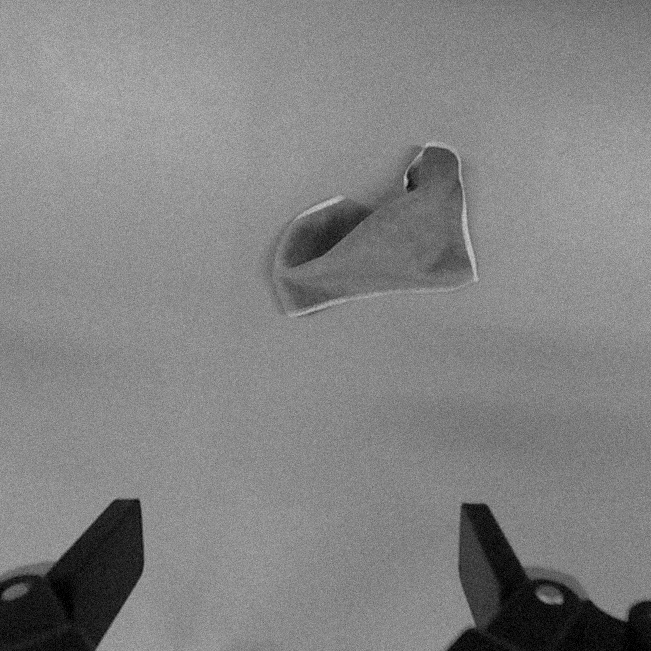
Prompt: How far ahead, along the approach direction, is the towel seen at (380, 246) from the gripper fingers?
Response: It's 13.8 inches.

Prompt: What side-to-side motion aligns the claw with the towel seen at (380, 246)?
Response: Looks like 2.0 inches right.

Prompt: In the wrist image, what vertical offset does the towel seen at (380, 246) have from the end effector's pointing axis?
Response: Shift 3.4 inches up to line up.

